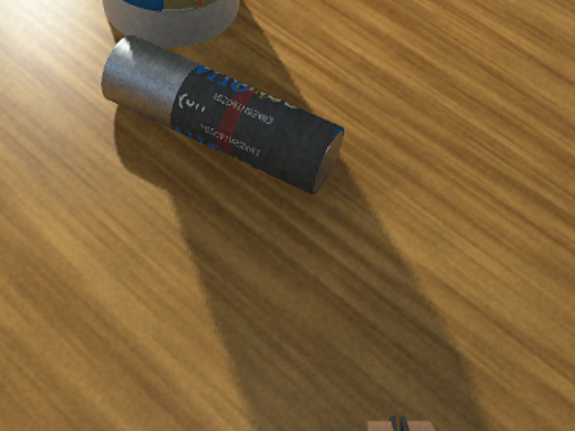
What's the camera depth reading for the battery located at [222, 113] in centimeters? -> 21.7 centimeters.
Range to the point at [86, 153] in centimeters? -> 22.8 centimeters.
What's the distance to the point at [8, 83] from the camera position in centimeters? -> 24.1 centimeters.
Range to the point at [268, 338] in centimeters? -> 20.0 centimeters.
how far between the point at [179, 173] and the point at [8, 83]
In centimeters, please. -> 6.4 centimeters.
